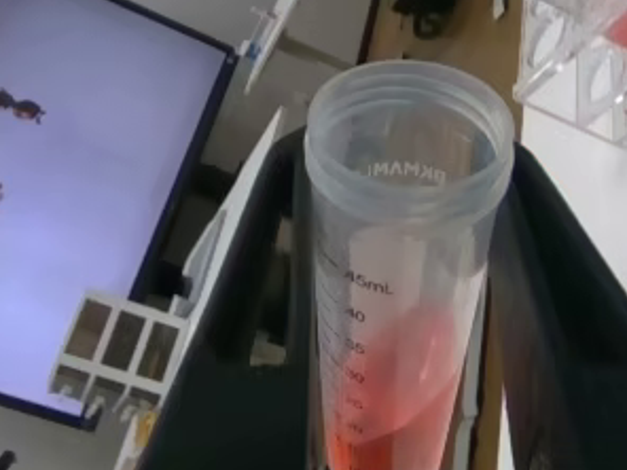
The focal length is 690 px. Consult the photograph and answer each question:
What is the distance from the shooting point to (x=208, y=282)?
1.809 metres

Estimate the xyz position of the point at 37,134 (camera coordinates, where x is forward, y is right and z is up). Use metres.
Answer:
(2.892, -1.159, 0.426)

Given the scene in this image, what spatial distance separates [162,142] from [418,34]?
132.5 centimetres

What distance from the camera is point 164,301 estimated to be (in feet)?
10.008

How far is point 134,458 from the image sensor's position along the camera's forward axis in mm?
1785

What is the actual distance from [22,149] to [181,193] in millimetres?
674

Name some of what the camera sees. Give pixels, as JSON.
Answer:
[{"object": "tube", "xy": [401, 301]}]

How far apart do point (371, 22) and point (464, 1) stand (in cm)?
170.8

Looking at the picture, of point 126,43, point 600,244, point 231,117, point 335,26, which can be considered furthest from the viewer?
point 335,26

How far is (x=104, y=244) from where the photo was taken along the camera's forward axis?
112.54 inches

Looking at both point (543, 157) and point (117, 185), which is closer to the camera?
point (543, 157)

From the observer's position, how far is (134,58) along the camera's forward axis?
320.0 centimetres

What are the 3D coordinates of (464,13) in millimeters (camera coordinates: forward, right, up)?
(2820, 644, 940)

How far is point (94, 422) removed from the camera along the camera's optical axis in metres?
2.630

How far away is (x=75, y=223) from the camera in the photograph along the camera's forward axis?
2834 millimetres

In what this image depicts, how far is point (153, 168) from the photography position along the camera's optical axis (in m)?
3.050

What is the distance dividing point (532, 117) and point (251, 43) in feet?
9.206

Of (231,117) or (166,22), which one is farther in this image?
(231,117)
